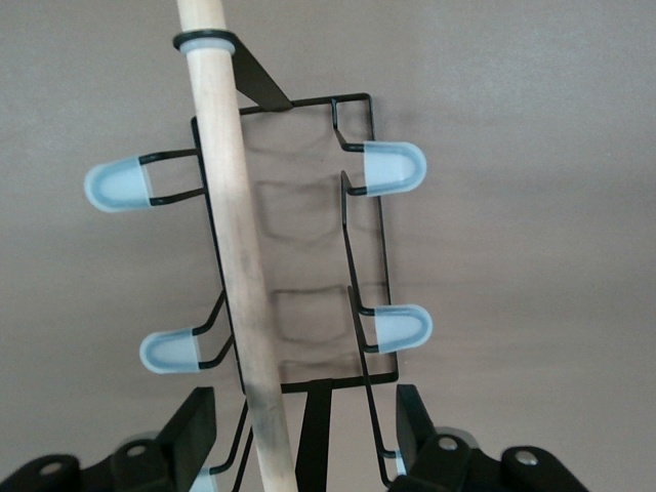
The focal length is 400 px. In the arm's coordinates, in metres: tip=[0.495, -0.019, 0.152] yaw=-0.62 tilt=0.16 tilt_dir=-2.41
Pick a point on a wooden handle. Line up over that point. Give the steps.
Wooden handle: at (210, 64)
Going straight down, the gripper lands at: (325, 277)
Offset right in the image ≈ -0.025 m
Offset up in the image ≈ 0.127 m
Image right, in the arm's axes = (cos(yaw), sin(yaw)) = (cos(-0.62), sin(-0.62)) = (0.814, -0.581)
Image up, in the arm's axes = (-sin(yaw), cos(yaw)) = (0.581, 0.814)
Move = offset right × image right + offset up × image up = -0.025 × (0.814, -0.581) + 0.127 × (0.581, 0.814) = (0.053, 0.118) m
Goal = tip + move = (0.495, -0.019) + (0.053, 0.118) = (0.548, 0.099) m
Distance to move = √(0.053² + 0.118²) = 0.129 m
Already lined up (within 0.02 m)? 0.129 ≥ 0.02, so no
